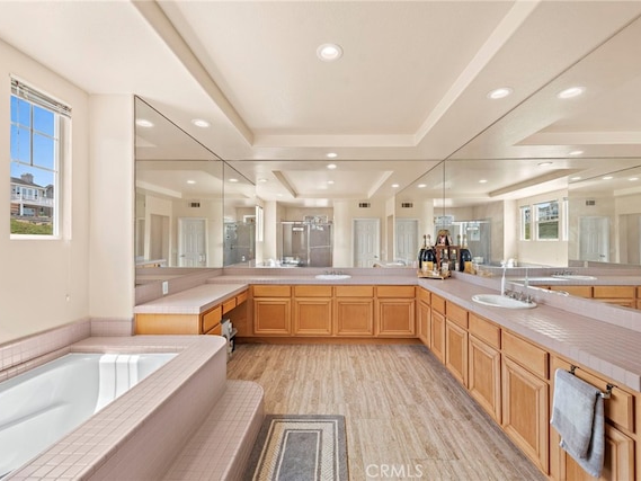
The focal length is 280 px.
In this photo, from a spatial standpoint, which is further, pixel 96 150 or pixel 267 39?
pixel 96 150

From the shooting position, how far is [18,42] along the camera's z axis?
1611 millimetres

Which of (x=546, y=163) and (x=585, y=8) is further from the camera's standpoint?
(x=546, y=163)

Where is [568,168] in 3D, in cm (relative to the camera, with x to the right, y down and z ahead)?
(187, -54, 209)

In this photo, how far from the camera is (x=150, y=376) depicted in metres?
1.55

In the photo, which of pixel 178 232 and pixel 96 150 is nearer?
pixel 96 150

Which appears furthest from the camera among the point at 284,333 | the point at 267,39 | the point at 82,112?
the point at 284,333

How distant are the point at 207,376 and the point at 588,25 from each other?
2.84 metres

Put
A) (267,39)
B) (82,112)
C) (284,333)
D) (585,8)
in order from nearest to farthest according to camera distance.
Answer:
1. (585,8)
2. (267,39)
3. (82,112)
4. (284,333)

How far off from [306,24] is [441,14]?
0.74 m

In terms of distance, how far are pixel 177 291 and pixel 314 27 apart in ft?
8.49

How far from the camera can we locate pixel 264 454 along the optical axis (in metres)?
1.76

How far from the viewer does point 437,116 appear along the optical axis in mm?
2520

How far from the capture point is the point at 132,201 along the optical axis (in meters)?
2.20

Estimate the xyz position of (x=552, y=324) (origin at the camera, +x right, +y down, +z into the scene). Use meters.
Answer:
(1.35, 0.49, 1.61)

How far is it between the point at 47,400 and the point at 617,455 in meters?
2.83

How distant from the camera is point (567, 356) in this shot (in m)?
1.32

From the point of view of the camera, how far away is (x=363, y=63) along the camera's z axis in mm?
1975

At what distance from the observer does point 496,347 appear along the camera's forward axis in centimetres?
188

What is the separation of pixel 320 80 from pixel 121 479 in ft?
8.26

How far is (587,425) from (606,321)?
85 centimetres

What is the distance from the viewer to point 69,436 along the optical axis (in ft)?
3.56

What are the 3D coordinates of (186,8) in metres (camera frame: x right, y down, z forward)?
(-0.71, -1.24, 1.52)
